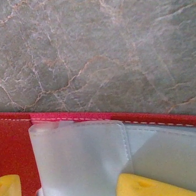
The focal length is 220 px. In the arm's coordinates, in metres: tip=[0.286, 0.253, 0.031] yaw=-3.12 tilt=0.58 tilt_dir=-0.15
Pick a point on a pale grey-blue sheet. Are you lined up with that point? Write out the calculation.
Pale grey-blue sheet: pixel (77, 153)
Going straight down, the gripper lands at: (80, 170)
Offset right in the image ≈ -0.003 m
Offset up in the image ≈ 0.008 m
Image right, in the arm's axes = (cos(yaw), sin(yaw)) = (cos(-3.12), sin(-3.12)) = (-1.000, -0.022)
Image up, in the arm's axes = (-sin(yaw), cos(yaw)) = (0.022, -1.000)
Move = offset right · image right + offset up · image up = -0.003 · (-1.000, -0.022) + 0.008 · (0.022, -1.000) = (0.003, -0.008) m
Goal = tip + move = (0.286, 0.253) + (0.003, -0.008) = (0.289, 0.245) m
Length of the move = √(0.003² + (-0.008)²) = 0.009 m
Lined up (within 0.02 m)? 0.009 < 0.02, so yes
